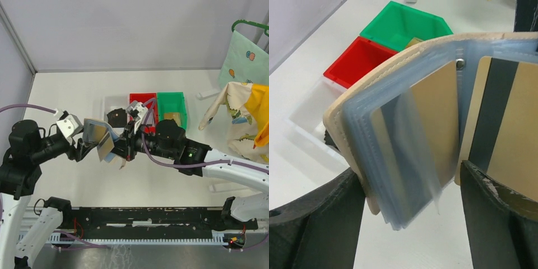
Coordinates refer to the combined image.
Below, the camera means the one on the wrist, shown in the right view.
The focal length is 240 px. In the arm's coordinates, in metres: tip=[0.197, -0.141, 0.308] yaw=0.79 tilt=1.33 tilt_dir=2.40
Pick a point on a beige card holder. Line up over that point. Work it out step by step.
Beige card holder: pixel (344, 120)
Going straight down, the gripper lands at: (413, 165)
Error right in the image ≈ -0.019 m
Error up in the image ≈ 0.002 m
Image right, in the arm's axes = (cos(yaw), sin(yaw)) = (cos(0.79), sin(0.79)) = (0.704, 0.710)
Image up, in the arm's axes = (-sin(yaw), cos(yaw)) = (-0.710, 0.704)
Move = error right × image right + error up × image up = -0.019 × (0.704, 0.710) + 0.002 × (-0.710, 0.704) = (-0.015, -0.012) m
Target = tip + move = (0.197, -0.141) + (-0.015, -0.012) = (0.182, -0.153) m
Distance to move = √((-0.015)² + (-0.012)²) = 0.019 m
Already lined up (within 0.02 m)? 0.019 < 0.02, so yes
